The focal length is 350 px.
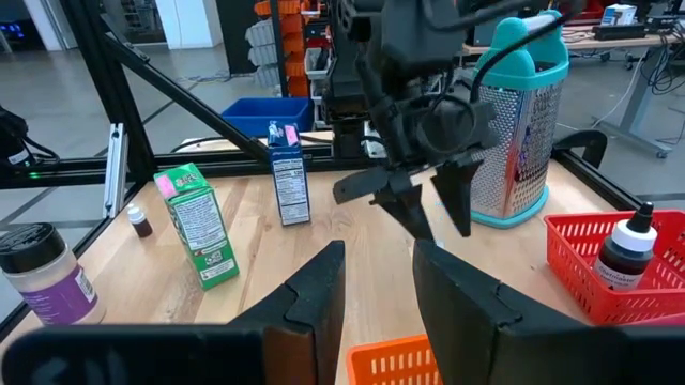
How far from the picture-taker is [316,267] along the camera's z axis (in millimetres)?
83

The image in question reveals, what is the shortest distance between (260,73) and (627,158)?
8.555ft

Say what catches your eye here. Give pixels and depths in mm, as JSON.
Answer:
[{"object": "black dropper bottle", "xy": [627, 251], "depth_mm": 288}, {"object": "orange tray", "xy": [391, 358], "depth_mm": 254}]

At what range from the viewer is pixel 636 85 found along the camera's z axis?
7.726ft

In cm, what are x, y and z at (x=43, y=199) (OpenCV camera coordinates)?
(-181.8, 3.5, 206.8)

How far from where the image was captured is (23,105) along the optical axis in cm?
353.3

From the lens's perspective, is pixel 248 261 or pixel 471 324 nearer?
pixel 471 324

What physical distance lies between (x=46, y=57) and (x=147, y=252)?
23.780 ft

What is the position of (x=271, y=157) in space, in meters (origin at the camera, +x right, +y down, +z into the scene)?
(-0.089, -0.043, 0.419)

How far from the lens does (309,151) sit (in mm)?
631

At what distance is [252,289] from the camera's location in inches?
14.98

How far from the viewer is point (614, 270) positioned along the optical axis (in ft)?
0.974

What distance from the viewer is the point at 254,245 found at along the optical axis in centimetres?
44.3

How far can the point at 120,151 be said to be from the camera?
1.786 ft

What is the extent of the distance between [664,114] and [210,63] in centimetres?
481.8

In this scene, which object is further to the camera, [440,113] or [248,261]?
[248,261]

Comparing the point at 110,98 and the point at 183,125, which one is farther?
the point at 183,125

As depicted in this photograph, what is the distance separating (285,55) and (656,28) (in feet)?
7.539
